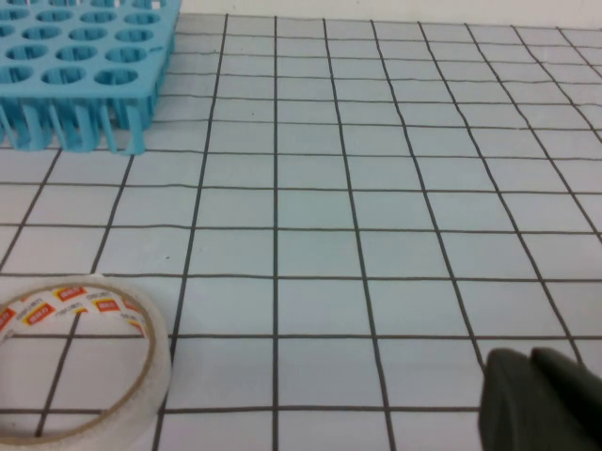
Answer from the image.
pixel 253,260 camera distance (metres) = 0.311
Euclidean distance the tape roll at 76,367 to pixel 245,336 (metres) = 0.076
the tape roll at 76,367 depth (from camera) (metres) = 0.254
